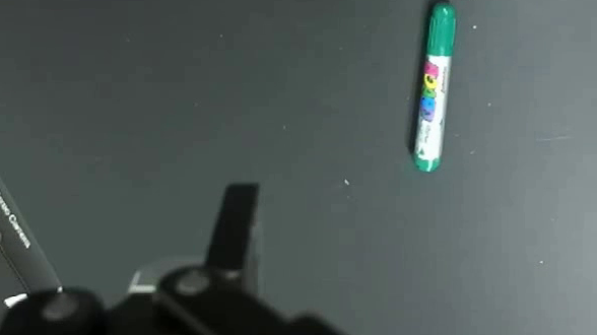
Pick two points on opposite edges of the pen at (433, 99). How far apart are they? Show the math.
Physical span ≈ 11.9 cm
Edges: (425, 171), (444, 2)
Span in pixels = √((444 - 425)² + (171 - 2)²) = 170 px
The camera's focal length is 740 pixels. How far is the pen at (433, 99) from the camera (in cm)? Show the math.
Depth = focal length × physical span / span in pixels = 740 × 11.9 / 170 = 51.8 cm
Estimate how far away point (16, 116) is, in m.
0.543
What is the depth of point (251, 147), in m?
0.545
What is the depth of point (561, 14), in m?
0.490
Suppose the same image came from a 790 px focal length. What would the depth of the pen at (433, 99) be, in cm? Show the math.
Depth = focal length × physical span / span in pixels = 790 × 11.9 / 170 = 55.3 cm
